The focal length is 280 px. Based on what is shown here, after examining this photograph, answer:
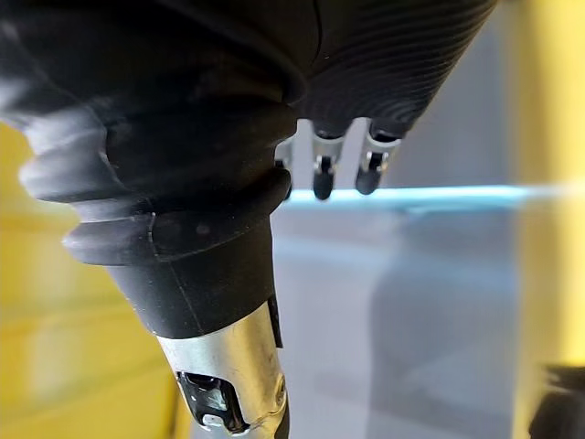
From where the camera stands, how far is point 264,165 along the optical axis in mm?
71

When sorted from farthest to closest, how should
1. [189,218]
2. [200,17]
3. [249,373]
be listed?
1. [249,373]
2. [189,218]
3. [200,17]

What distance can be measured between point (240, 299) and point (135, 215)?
3.8cm

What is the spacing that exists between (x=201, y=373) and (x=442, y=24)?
11.9 cm

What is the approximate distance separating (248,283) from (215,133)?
0.147 ft

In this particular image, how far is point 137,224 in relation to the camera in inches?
2.59

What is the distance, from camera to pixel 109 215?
0.067m

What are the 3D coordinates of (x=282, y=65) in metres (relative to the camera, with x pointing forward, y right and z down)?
(0.061, 0.000, -0.036)

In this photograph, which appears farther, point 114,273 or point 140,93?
point 114,273

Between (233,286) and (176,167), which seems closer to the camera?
(176,167)

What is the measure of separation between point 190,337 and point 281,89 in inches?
2.96

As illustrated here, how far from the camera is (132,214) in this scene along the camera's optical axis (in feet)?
0.217

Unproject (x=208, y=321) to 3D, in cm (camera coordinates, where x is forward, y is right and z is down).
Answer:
(8.3, -2.3, 2.7)

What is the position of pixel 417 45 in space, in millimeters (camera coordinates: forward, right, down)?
(69, 33, -47)

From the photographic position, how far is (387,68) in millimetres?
79

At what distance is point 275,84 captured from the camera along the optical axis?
6.5 centimetres

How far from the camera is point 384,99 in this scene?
0.322 ft

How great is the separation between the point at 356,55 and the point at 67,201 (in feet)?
0.261

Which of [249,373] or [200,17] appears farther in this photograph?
[249,373]

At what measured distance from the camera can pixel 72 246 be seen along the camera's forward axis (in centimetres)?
6.8

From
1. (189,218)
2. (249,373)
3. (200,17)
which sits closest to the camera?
(200,17)

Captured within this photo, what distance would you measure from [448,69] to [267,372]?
0.116 metres

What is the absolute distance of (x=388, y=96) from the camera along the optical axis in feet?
0.316
